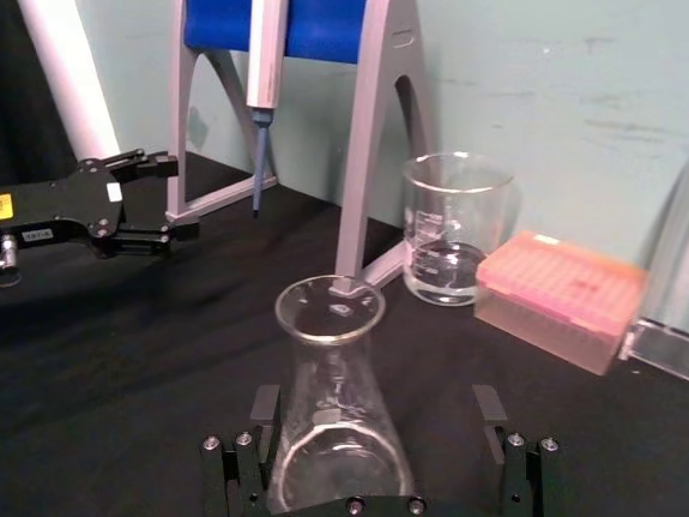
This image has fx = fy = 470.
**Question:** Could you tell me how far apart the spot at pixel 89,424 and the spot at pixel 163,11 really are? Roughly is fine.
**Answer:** It's about 63cm.

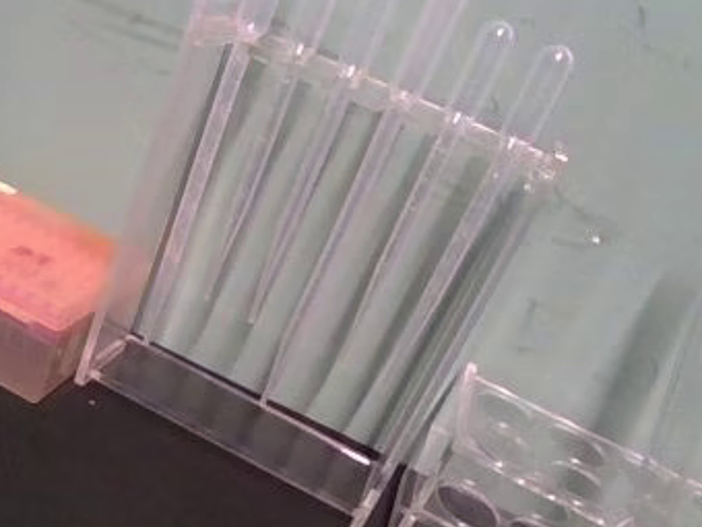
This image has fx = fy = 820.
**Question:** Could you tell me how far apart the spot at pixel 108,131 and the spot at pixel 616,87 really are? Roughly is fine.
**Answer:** It's about 24cm.

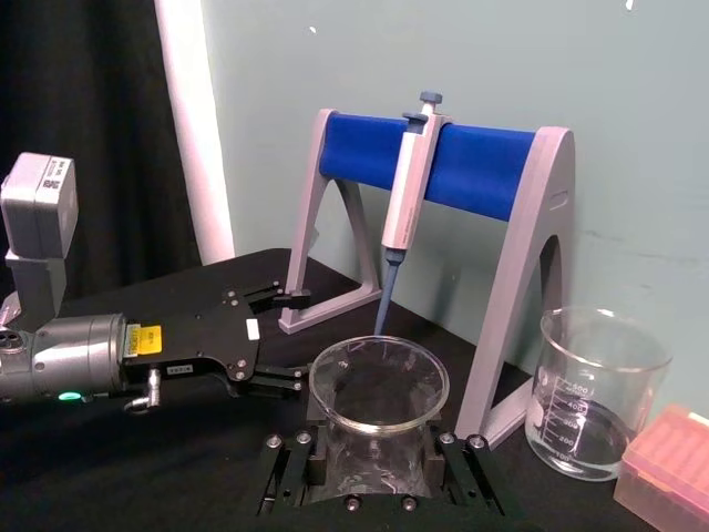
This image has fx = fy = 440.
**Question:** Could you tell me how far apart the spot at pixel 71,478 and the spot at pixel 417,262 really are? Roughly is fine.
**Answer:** It's about 43cm.

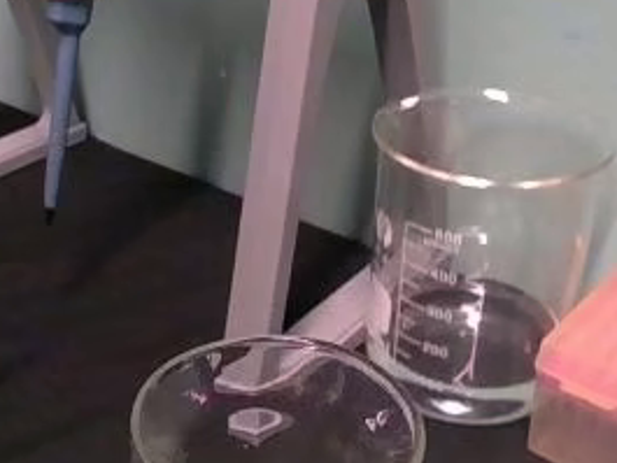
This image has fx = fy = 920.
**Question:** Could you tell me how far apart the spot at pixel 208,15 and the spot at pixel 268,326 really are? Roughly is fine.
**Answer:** It's about 23cm.

